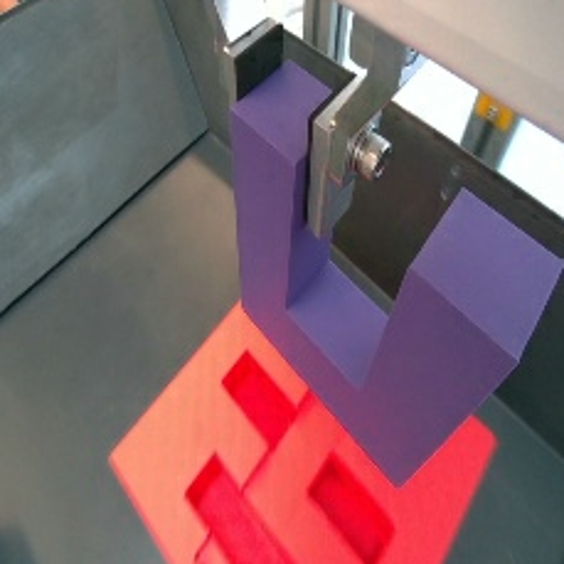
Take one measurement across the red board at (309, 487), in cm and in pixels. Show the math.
Actual size ≈ 25.2 cm
Opposite edges: (148, 411), (446, 552)
Size in pixels = √((446 - 148)² + (552 - 411)²) = 330 px
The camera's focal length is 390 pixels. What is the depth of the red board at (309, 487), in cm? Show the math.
Distance from the camera = focal length × actual size / size in pixels = 390 × 25.2 / 330 = 29.8 cm
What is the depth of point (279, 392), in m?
0.349
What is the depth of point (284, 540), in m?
0.290
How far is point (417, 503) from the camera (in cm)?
29.8
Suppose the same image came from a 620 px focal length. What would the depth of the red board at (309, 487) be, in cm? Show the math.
Distance from the camera = focal length × actual size / size in pixels = 620 × 25.2 / 330 = 47.3 cm
